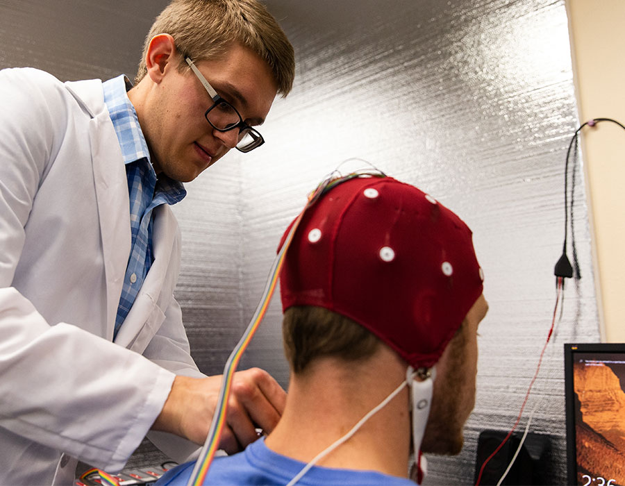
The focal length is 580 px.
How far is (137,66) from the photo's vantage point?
2.23 m

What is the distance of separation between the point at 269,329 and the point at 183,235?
1.65 ft

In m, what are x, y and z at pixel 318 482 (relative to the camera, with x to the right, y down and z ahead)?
(0.01, 0.26, 0.62)

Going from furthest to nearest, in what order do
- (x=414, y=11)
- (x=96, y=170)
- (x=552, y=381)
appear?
(x=414, y=11), (x=552, y=381), (x=96, y=170)

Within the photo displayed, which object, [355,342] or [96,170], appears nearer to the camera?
[355,342]

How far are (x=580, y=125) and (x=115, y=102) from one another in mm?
1163

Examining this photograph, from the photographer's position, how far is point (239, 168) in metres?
2.55

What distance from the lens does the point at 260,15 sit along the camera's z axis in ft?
4.23

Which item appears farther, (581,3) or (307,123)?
(307,123)

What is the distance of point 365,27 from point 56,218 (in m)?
1.48

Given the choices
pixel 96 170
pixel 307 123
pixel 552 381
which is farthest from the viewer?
pixel 307 123

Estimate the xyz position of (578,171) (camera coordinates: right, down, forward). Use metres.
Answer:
(0.69, -0.19, 1.51)

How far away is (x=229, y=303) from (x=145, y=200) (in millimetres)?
1167

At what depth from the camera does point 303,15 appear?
2361 millimetres

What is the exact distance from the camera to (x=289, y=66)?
1320mm

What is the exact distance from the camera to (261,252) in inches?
94.5

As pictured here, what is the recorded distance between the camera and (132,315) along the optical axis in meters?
1.21

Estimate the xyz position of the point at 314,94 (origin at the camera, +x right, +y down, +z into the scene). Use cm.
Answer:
(1, -59, 232)

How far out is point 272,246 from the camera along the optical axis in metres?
2.36

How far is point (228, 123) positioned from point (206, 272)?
1178mm

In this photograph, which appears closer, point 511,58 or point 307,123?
point 511,58

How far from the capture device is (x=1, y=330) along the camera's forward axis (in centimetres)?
81

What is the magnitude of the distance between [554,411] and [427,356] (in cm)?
96
